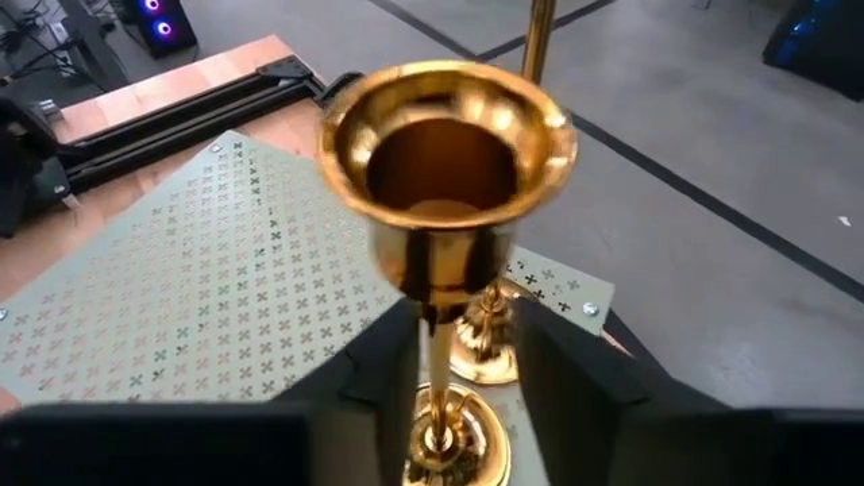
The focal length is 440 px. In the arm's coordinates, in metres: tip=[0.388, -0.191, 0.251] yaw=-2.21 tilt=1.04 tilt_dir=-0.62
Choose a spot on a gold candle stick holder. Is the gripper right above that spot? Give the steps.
Gold candle stick holder: pixel (439, 203)
Spot straight below the gripper: (463, 441)
Error right in the image: about -0.008 m
Error up in the image: about 0.009 m
Image right, in the arm's axes = (cos(yaw), sin(yaw)) = (cos(-2.21), sin(-2.21)) = (-0.597, -0.803)
Image up, in the arm's axes = (-sin(yaw), cos(yaw)) = (0.803, -0.597)
Move = error right * image right + error up * image up = -0.008 * (-0.597, -0.803) + 0.009 * (0.803, -0.597) = (0.012, 0.001) m
Target = tip + move = (0.388, -0.191) + (0.012, 0.001) = (0.400, -0.190) m
Distance to move = sqrt(0.012^2 + 0.001^2) = 0.012 m
Lined up (within 0.02 m)? 0.012 < 0.02, so yes
